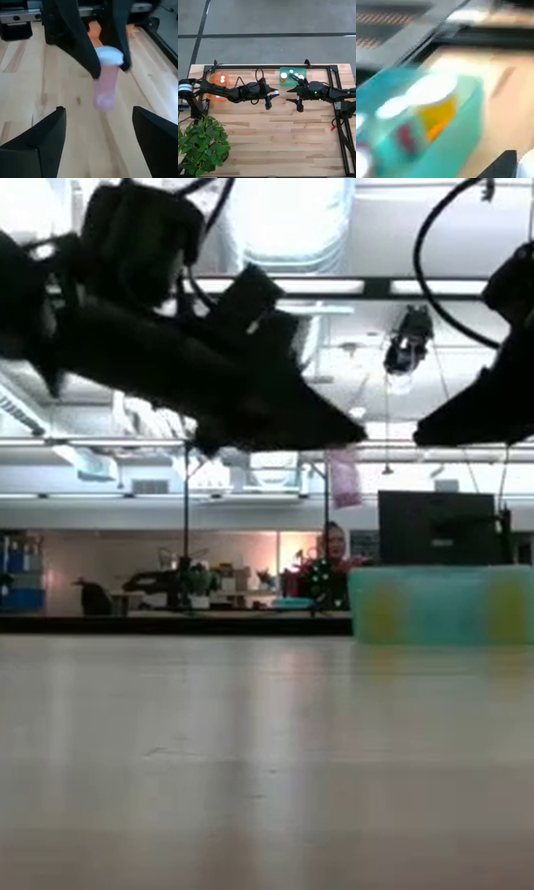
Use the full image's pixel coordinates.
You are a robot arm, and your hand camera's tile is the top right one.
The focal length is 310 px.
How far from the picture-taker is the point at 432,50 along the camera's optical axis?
55.2cm

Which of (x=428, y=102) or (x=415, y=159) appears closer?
(x=428, y=102)

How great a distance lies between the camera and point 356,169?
24.9 cm

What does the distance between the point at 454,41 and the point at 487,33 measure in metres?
0.060

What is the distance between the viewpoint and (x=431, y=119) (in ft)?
1.049

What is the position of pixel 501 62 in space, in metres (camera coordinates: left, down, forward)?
(-0.089, -0.042, 0.484)

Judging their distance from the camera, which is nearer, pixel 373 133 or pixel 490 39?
pixel 373 133

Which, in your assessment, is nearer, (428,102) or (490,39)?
(428,102)

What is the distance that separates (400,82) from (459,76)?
77 mm

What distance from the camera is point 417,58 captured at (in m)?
0.520

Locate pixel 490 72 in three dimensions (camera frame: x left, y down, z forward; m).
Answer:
(-0.068, -0.025, 0.465)

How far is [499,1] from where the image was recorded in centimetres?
21.1

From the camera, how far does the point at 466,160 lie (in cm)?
32.3

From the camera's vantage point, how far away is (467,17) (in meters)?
0.641

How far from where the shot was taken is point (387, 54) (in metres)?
2.615

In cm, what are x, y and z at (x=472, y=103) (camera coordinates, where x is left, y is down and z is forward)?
(-2.7, 1.5, 30.9)

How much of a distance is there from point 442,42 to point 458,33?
0.035m

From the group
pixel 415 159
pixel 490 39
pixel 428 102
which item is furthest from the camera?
pixel 490 39

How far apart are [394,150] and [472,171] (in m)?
0.088

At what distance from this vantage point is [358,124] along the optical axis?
0.309 meters

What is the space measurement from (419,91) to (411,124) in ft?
0.115

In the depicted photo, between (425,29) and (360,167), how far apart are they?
272.8cm

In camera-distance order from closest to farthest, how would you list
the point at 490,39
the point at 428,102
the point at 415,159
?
the point at 428,102 < the point at 415,159 < the point at 490,39
